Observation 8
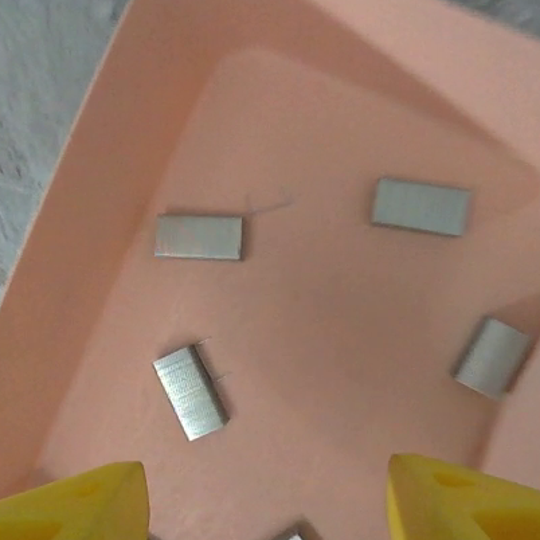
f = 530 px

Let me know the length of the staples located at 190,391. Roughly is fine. approximately 25 mm
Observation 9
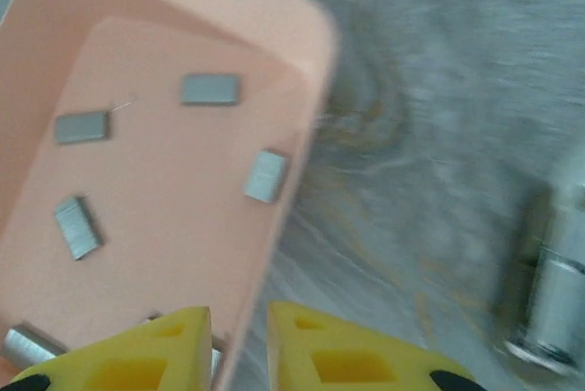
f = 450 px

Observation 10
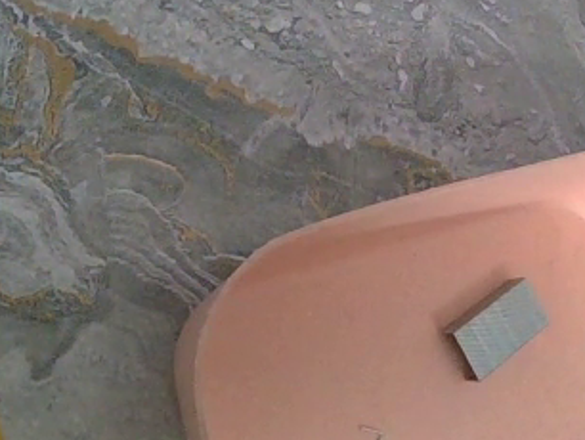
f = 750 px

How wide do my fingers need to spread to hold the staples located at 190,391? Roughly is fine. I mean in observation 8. approximately 14 mm
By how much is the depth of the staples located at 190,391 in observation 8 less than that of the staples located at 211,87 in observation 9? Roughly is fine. 43 mm
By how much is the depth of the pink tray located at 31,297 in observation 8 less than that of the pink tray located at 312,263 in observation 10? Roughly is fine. 31 mm
